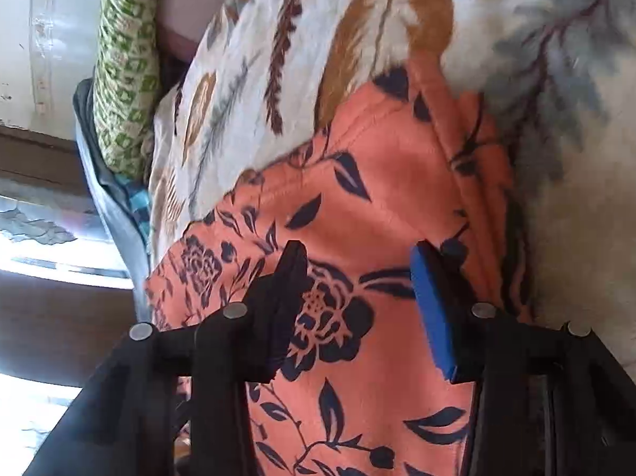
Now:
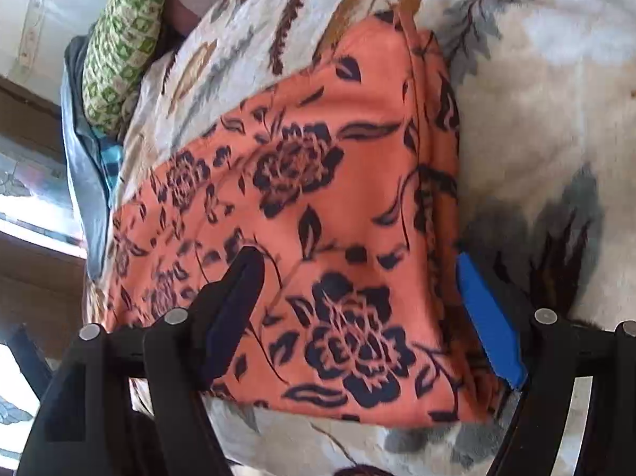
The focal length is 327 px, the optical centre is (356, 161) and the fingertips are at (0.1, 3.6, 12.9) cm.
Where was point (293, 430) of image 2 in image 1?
out of view
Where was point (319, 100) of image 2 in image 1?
[320, 219]
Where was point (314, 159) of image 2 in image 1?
[332, 307]
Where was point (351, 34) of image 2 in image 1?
[349, 110]
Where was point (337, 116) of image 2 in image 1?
[350, 250]
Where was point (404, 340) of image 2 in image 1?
out of view
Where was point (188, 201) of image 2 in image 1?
[207, 291]
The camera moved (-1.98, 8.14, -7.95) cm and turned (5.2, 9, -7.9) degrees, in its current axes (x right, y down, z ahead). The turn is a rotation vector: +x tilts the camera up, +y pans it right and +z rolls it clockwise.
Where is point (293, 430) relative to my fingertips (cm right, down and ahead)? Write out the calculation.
In image 1: out of view, so can't triangulate
Estimated depth ≈ 16.8 cm
Right of the camera ≈ -4.4 cm
Down from the camera ≈ 18.9 cm
Offset = (right, down, depth) − fingertips = (-4.4, 18.9, 16.8) − (0.1, 3.6, 12.9) = (-4.5, 15.3, 3.9) cm
Between the fingers? no
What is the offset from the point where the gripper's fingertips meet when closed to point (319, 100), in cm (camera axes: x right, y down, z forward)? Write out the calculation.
In image 1: (320, 219)
Lens distortion: small
With the camera's turn undone = (320, 219) rotated by (-5.2, -9, 7.9) degrees = (255, 243)
Shift in y = 243 − 100 = 143 px
Pixels from centre = 243 − 161 = 82 px
Depth = (focal length × move down − pixels from centre × move ahead) / shift = (327 × 8.14 − 82 × (-7.95)) / 143 = (2661.78 − (-651.9)) / 143 = 3313.68 / 143 = 23.2 cm
Right of the camera = (x − centre x) × depth / focal length = (319 − 356) × 23.2 / 327 = -2.6 cm
Down from the camera = (y − centre y) × depth / focal length = (100 − 161) × 23.2 / 327 = -4.3 cm
Offset = (right, down, depth) − fingertips = (-2.6, -4.3, 23.2) − (0.1, 3.6, 12.9) = (-2.7, -7.9, 10.3) cm
Between the fingers? no
